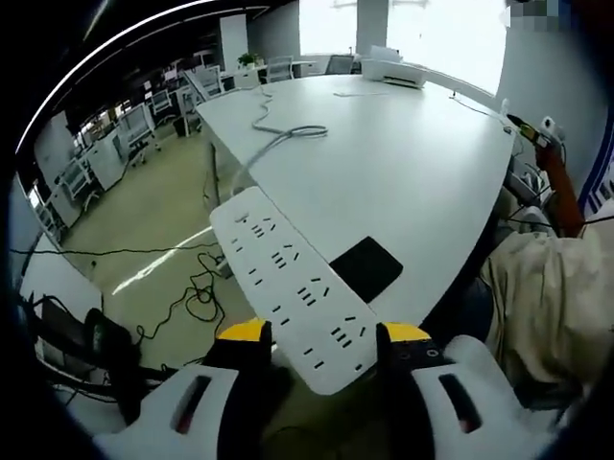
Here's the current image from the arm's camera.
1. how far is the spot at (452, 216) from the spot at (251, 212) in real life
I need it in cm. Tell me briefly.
Somewhere around 24.6 cm.
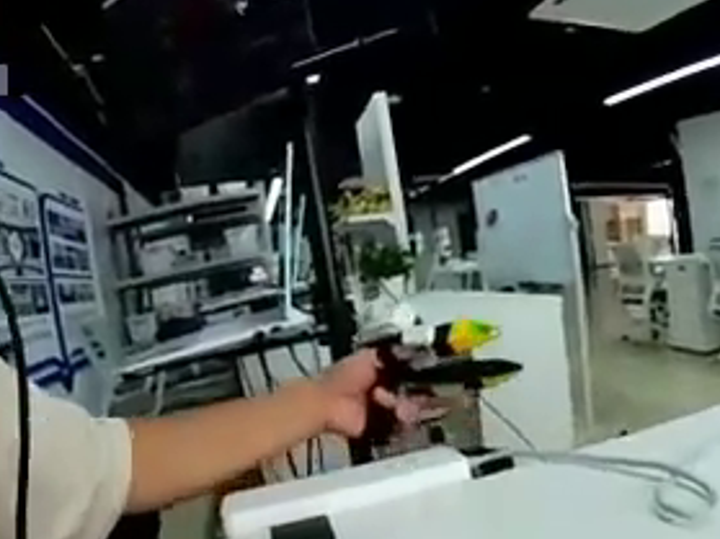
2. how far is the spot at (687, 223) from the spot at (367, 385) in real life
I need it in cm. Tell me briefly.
Somewhere around 538.7 cm.
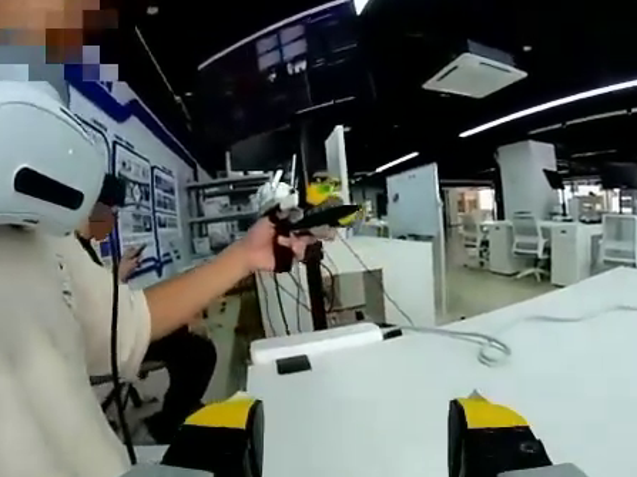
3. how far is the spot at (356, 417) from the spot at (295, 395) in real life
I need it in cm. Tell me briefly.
Somewhere around 9.3 cm.
